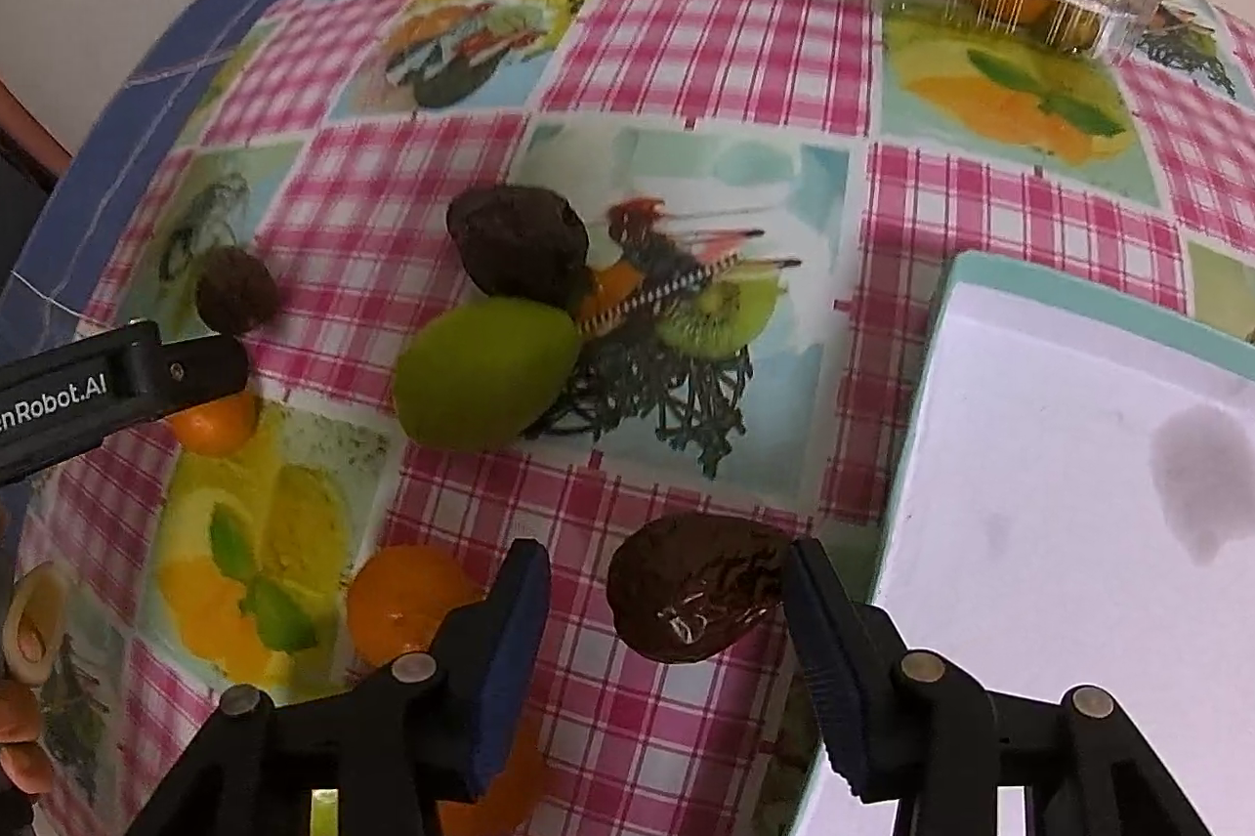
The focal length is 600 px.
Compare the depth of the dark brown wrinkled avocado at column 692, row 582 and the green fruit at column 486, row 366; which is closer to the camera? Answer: The dark brown wrinkled avocado.
